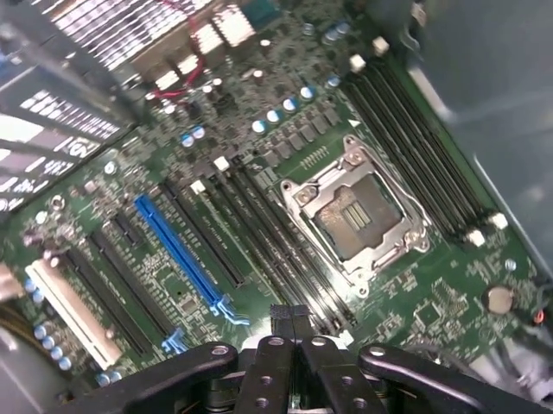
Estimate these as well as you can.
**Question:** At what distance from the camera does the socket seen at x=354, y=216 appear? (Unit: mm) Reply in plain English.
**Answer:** The socket seen at x=354, y=216 has a depth from the camera of 243 millimetres.

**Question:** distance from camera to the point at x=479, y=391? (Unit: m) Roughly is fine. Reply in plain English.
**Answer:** The point at x=479, y=391 sits 0.08 metres from the camera.

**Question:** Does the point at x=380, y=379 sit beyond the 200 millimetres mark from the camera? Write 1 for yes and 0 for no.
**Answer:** 0

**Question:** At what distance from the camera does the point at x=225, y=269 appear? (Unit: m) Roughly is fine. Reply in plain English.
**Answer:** In camera coordinates, the point at x=225, y=269 has a depth of 0.23 metres.

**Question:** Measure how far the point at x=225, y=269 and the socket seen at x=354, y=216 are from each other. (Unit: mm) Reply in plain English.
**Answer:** distance from the point at x=225, y=269 to the socket seen at x=354, y=216 is roughly 98 millimetres

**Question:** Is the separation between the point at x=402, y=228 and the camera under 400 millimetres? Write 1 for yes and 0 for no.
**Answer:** 1

